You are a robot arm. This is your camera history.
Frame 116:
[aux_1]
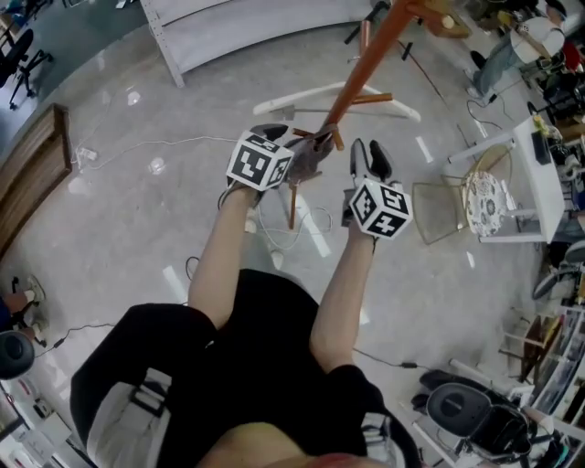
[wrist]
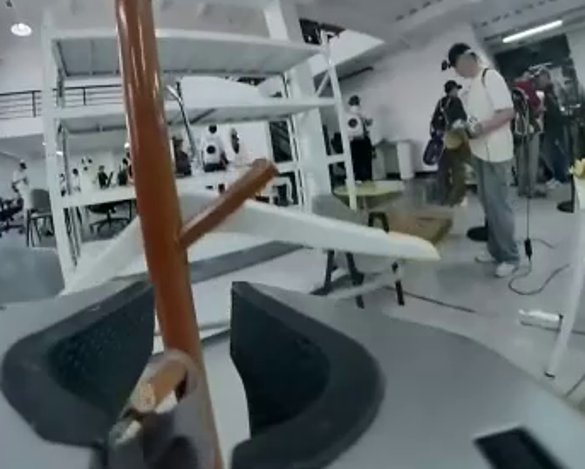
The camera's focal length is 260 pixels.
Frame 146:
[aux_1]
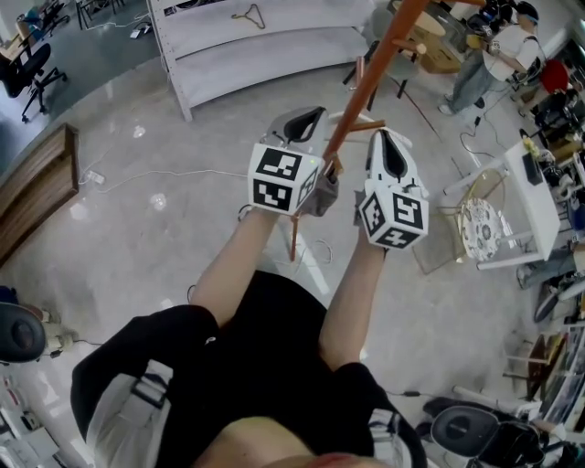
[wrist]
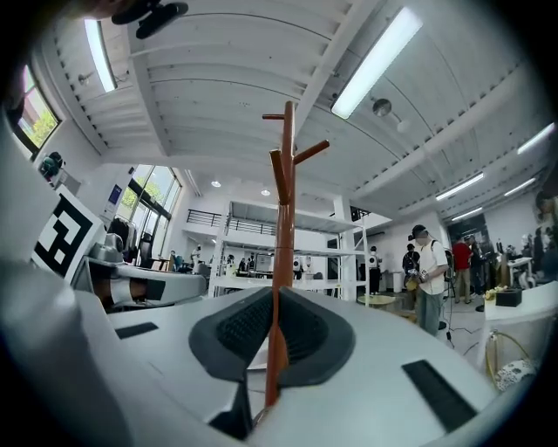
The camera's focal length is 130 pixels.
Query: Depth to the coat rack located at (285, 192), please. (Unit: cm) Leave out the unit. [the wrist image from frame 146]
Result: 21.2
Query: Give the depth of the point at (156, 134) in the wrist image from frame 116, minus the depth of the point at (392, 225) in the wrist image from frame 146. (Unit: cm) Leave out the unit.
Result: -385.2
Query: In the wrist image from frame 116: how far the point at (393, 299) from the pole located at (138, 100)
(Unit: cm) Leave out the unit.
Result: 205.2
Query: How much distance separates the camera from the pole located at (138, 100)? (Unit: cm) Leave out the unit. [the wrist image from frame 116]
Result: 14.1
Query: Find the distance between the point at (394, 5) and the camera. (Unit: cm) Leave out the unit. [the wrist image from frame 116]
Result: 271.4
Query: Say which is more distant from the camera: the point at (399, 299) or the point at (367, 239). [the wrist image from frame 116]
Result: point at (399, 299)
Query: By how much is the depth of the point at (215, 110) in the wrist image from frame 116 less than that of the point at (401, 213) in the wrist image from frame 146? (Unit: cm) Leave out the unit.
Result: 173.6
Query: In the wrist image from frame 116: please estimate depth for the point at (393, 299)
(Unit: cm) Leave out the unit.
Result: 194.2
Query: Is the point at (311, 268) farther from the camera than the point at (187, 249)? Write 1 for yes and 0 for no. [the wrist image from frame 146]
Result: 0
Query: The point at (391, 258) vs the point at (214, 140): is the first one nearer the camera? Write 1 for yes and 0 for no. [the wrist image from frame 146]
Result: 0
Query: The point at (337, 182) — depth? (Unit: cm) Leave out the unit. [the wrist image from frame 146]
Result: 253.9
